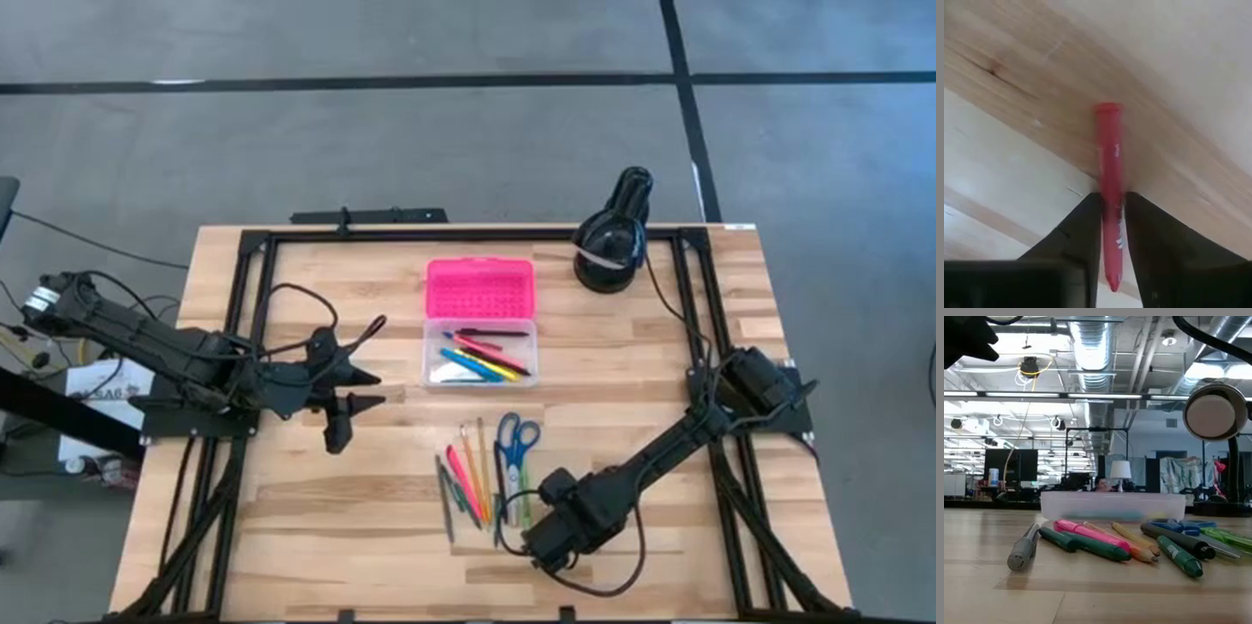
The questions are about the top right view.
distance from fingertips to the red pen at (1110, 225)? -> Approximately 0.9 cm
